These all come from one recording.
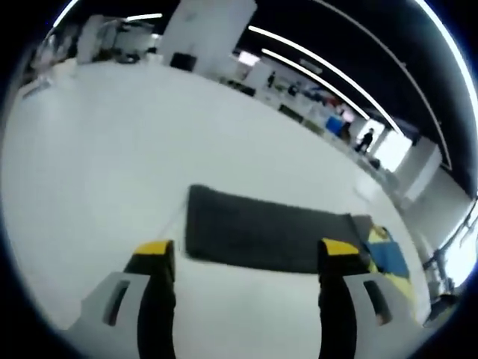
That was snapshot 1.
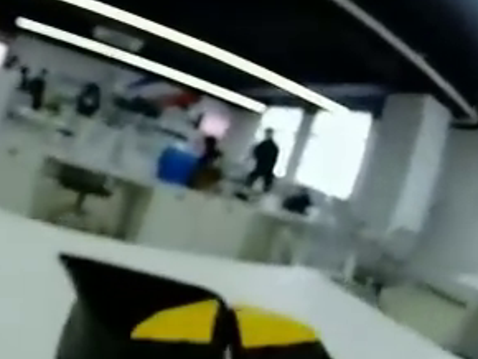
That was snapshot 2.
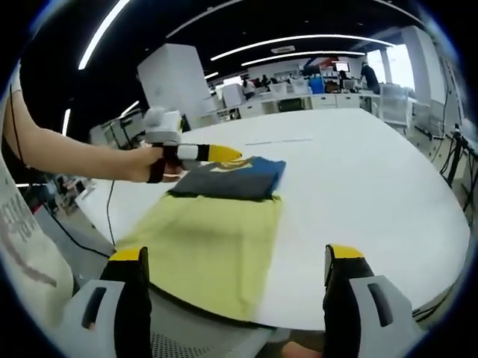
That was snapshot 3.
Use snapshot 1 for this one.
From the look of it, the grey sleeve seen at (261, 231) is 6.7 inches from the camera.
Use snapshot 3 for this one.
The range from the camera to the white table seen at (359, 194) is 9.7 inches.
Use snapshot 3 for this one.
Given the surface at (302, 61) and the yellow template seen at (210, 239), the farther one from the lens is the surface at (302, 61).
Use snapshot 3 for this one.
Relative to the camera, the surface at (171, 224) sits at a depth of 13.1 inches.
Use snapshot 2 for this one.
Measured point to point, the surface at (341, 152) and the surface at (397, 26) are 125.5 inches apart.
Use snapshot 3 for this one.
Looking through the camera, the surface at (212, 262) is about 8.9 inches away.
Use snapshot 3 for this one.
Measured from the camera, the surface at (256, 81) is 239.1 inches away.
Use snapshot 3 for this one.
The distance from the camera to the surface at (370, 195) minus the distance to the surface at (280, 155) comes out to -10.0 inches.
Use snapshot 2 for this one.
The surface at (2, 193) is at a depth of 71.5 inches.
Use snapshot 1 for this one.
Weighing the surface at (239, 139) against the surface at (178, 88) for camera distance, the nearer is the surface at (239, 139).
